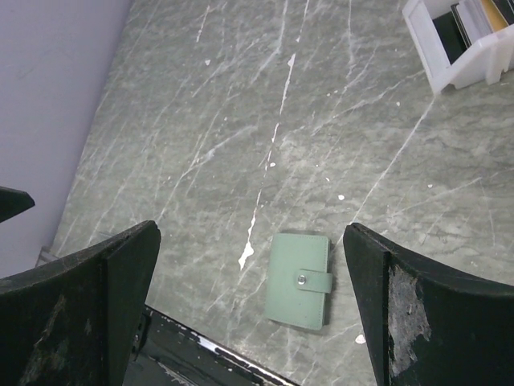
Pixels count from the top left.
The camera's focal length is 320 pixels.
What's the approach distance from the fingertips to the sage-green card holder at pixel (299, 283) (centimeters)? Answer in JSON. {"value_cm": 6.8}
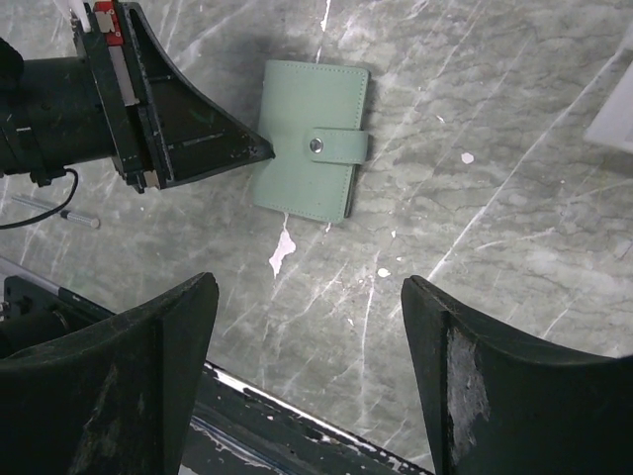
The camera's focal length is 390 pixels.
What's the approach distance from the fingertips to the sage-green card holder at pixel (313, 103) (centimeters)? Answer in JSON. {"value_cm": 15.5}
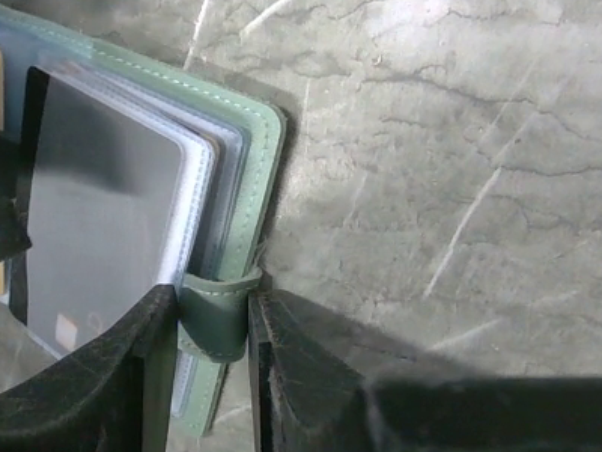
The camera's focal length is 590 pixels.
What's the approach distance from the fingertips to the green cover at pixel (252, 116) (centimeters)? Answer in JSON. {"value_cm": 2.3}
